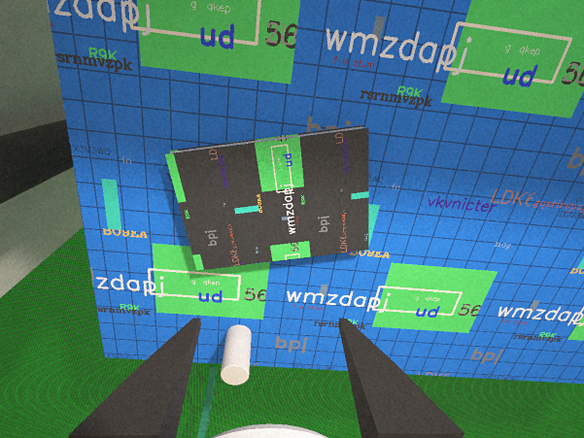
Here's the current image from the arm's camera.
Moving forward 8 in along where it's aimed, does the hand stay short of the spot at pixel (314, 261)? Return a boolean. true
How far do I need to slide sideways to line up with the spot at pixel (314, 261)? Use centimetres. right: 6.0 cm
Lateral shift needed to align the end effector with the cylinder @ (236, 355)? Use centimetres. left: 5.1 cm
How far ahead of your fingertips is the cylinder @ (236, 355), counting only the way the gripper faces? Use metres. about 0.210 m
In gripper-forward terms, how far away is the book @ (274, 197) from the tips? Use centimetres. about 25.6 cm
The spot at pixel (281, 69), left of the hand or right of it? right
